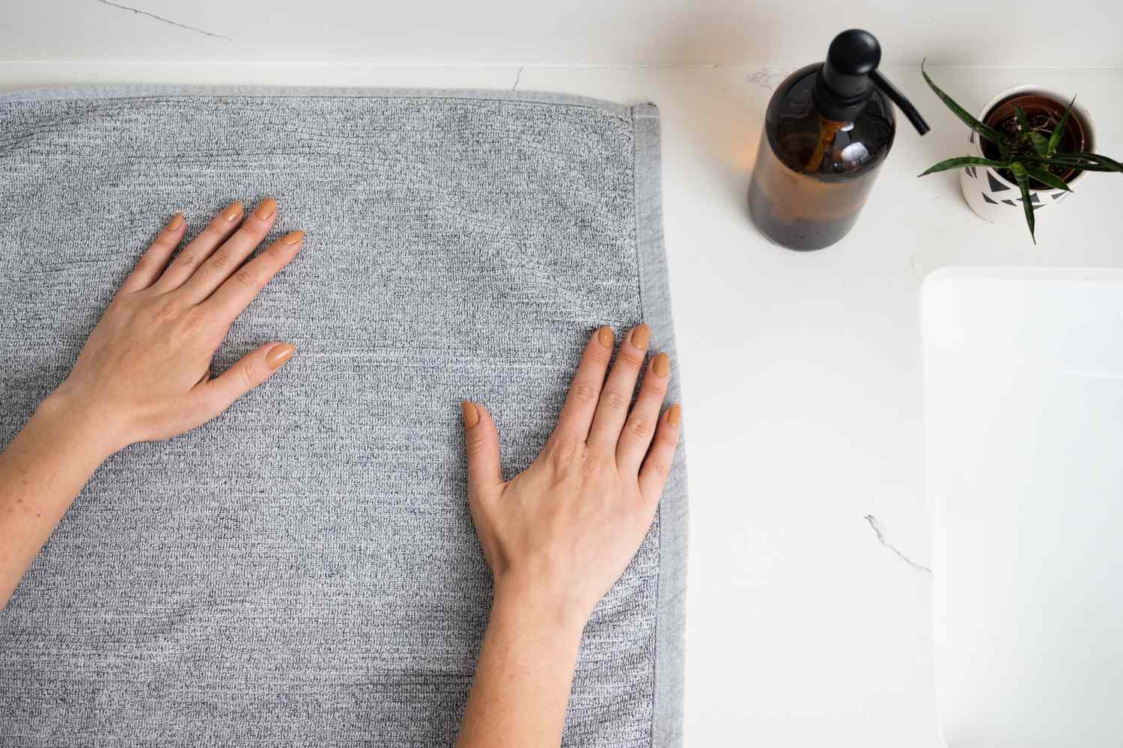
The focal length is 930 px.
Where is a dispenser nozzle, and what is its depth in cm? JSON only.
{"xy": [900, 101], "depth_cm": 44.4}
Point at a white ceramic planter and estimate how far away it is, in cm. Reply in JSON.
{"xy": [1005, 191], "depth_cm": 53.8}
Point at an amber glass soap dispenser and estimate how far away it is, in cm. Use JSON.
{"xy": [826, 143], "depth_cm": 47.5}
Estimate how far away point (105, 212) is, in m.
0.570
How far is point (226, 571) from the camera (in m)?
0.529
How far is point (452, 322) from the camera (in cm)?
55.1
